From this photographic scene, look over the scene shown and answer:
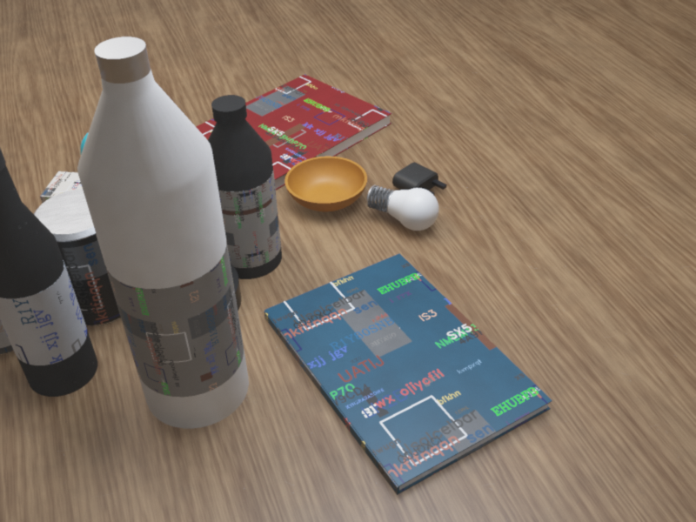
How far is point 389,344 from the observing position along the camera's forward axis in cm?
68.2

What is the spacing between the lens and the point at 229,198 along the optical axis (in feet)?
2.31

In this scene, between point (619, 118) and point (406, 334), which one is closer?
point (406, 334)

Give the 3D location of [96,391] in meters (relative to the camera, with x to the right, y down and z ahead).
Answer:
(-0.216, 0.112, 0.664)

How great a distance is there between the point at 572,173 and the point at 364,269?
0.30m

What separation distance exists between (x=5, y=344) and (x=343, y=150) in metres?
0.45

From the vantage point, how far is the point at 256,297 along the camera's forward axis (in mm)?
750

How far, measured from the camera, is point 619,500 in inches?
22.54

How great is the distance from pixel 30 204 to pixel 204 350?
408 millimetres

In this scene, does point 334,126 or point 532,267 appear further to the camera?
point 334,126

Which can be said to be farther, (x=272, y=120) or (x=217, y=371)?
(x=272, y=120)

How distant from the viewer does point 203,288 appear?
0.55m

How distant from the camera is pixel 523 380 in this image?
64.8 cm

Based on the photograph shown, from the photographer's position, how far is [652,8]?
49.12 inches

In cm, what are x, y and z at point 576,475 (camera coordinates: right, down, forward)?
(17.4, 16.4, 59.0)

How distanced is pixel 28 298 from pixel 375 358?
28.5 cm

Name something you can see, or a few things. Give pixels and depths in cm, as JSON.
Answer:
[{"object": "book", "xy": [404, 370], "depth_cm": 66.0}, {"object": "charger", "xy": [417, 178], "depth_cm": 86.1}, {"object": "bulb", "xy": [405, 205], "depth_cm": 79.6}, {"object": "bottle", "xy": [245, 190], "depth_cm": 70.1}]

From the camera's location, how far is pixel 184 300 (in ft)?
1.78
